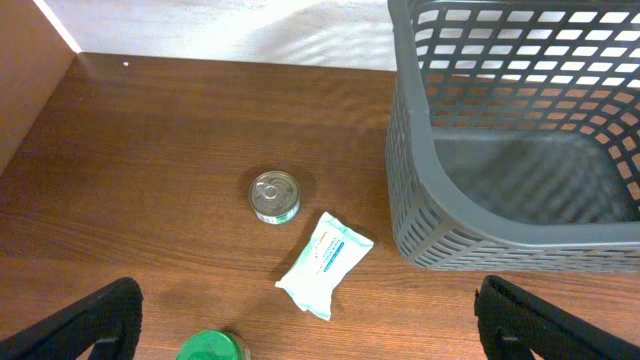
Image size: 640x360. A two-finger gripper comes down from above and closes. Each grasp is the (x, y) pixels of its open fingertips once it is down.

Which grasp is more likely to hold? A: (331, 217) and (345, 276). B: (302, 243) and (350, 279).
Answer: B

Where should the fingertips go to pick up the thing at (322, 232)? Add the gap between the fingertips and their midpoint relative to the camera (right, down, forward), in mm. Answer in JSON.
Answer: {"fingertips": [[298, 247], [350, 281]], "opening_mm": 88, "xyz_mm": [5, 119, 461]}

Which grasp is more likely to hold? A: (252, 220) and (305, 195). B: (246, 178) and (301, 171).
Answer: A

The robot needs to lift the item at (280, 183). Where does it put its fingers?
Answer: [[248, 208], [304, 193]]

